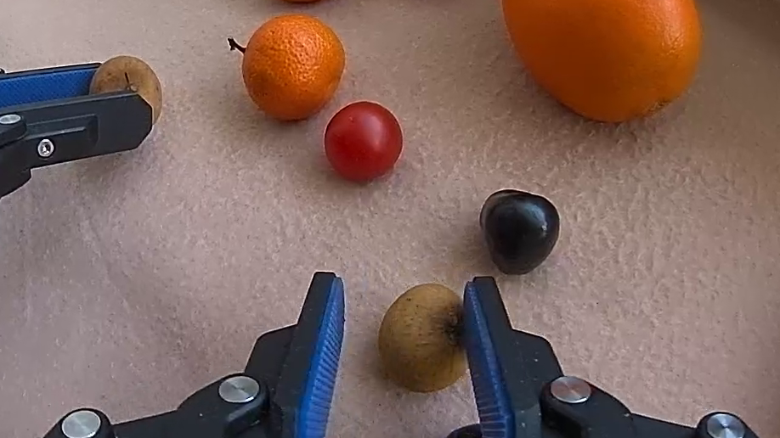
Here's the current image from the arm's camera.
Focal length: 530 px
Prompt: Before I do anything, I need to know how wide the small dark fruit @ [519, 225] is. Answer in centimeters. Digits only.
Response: 2.1

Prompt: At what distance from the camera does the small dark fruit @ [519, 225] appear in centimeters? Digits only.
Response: 13.5

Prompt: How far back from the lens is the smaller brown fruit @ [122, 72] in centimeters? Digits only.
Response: 15.7

